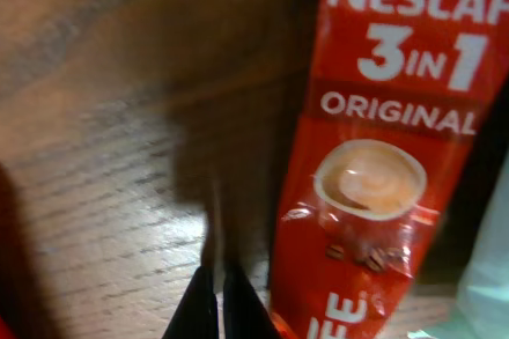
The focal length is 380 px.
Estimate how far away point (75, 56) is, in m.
0.07
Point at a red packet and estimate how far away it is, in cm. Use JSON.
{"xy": [428, 14], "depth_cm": 5.7}
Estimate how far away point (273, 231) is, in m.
0.09
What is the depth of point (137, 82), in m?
0.08
